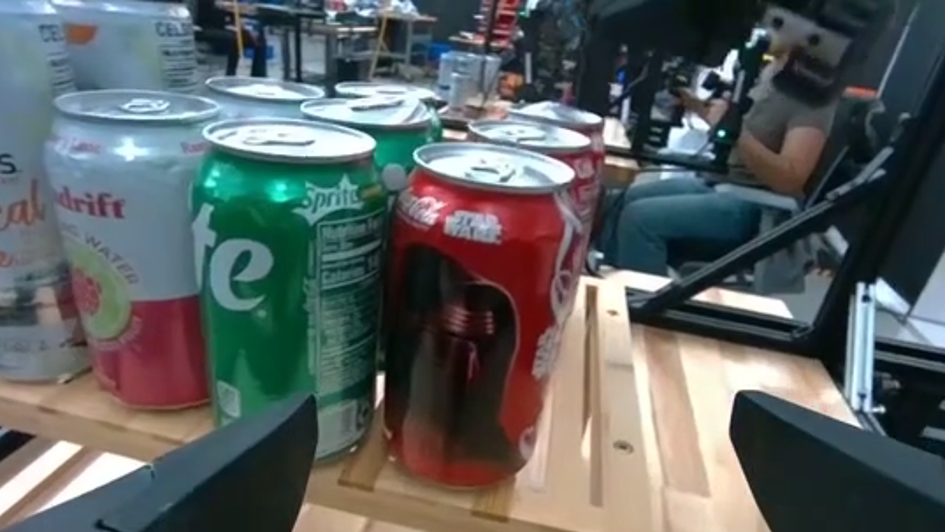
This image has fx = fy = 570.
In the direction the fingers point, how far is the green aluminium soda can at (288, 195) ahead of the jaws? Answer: Around 7.4 cm.
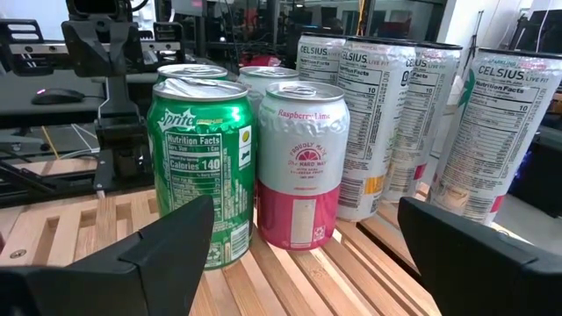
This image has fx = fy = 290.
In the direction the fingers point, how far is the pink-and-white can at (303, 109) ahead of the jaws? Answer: Around 7.7 cm.
